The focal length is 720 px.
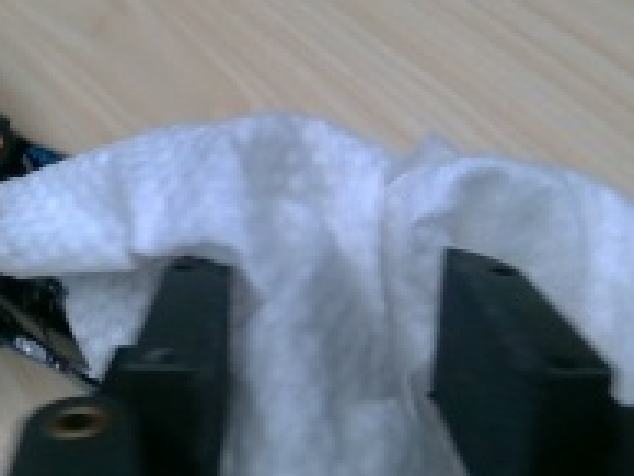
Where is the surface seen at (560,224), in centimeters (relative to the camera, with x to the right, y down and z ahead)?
(3.9, -0.2, 12.0)

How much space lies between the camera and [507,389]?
7.7 centimetres

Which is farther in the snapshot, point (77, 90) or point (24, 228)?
point (77, 90)

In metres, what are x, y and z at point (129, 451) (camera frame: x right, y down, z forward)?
(-0.016, 0.019, 0.061)

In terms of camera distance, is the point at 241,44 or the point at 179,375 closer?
the point at 179,375

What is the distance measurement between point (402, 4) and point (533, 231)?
0.599 feet

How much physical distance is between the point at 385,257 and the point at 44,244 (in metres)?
0.057

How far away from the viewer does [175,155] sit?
0.392 ft

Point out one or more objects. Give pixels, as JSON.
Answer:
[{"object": "bunched white wipe", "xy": [343, 238]}]

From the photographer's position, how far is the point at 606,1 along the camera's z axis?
10.91 inches

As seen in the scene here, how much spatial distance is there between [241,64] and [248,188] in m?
0.157

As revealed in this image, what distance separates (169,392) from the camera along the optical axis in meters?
0.071

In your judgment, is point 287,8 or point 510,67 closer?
point 510,67

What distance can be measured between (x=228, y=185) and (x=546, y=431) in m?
0.061

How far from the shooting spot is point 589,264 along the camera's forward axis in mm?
120

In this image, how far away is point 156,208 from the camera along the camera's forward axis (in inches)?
4.52

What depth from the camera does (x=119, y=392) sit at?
2.82 inches

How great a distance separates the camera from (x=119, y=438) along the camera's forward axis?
62mm
